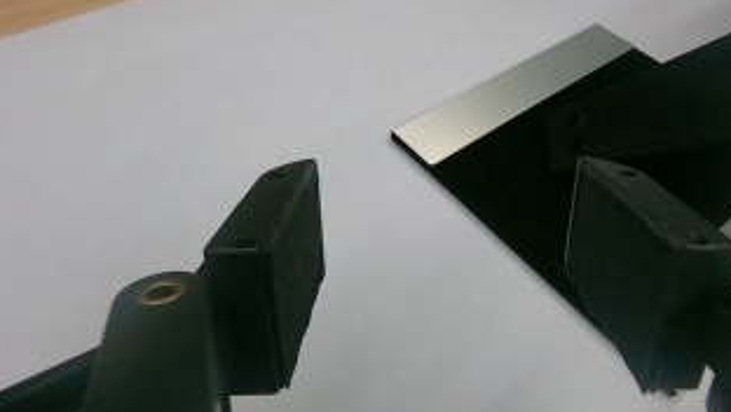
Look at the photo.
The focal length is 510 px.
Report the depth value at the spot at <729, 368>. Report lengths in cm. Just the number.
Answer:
6.8
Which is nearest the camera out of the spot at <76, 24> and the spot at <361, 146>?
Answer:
spot at <361, 146>
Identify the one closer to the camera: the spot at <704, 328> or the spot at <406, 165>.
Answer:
spot at <704, 328>
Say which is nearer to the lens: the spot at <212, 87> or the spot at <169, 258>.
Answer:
spot at <169, 258>
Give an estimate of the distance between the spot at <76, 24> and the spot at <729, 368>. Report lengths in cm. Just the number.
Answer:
34.0
